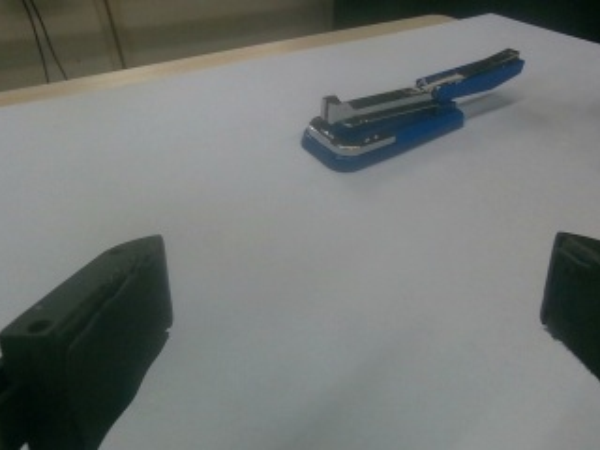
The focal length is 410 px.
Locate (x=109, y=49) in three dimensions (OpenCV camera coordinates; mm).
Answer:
(-616, -568, 1335)

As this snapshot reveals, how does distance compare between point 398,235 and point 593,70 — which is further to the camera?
point 593,70

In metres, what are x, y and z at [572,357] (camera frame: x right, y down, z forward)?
(0.120, 0.058, 0.173)

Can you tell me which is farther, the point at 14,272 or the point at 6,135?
the point at 6,135

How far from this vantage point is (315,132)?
11.33 inches

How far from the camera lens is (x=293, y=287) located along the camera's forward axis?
204 mm

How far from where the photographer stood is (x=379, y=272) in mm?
211

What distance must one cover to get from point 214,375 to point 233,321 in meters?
0.027

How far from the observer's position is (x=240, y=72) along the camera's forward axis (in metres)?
0.409

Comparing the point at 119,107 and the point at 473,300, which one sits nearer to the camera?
the point at 473,300

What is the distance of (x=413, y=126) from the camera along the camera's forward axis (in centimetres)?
30.7

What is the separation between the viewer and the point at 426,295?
0.200 m

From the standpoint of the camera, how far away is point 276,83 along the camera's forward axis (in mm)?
391

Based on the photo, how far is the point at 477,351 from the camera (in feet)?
0.578

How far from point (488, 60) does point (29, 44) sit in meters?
1.298

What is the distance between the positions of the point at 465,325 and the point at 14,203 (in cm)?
26.7

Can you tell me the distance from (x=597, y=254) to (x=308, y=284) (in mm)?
143

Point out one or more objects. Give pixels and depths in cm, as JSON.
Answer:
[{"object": "stapler", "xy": [405, 111], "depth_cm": 30.1}]
